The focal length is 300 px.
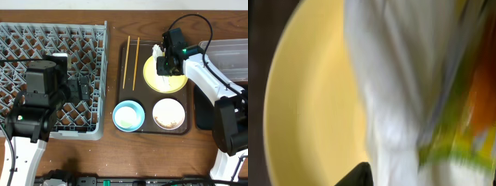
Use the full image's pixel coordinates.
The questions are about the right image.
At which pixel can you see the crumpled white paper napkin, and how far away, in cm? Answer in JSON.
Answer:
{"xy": [400, 53], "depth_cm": 11.8}

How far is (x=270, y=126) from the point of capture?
15.2 centimetres

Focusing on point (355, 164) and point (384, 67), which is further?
point (355, 164)

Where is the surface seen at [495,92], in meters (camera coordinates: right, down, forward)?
(0.050, 0.000, 0.116)

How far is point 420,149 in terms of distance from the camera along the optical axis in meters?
0.12

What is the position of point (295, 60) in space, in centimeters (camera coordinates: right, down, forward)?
(-3.4, -1.5, 14.7)

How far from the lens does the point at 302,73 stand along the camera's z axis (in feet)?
0.49

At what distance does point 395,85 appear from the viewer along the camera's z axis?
4.74 inches

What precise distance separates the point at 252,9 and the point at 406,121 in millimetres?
105

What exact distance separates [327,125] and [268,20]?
0.205ft

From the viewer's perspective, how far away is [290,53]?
0.14 m

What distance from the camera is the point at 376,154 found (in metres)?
0.14

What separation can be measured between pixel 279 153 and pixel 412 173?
0.07 meters

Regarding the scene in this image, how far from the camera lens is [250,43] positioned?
17.2 centimetres

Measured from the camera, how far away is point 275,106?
15.0cm

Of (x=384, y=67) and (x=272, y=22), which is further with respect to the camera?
(x=272, y=22)

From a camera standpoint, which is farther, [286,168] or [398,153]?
[286,168]

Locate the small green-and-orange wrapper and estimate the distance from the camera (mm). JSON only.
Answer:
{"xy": [492, 53], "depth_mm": 109}
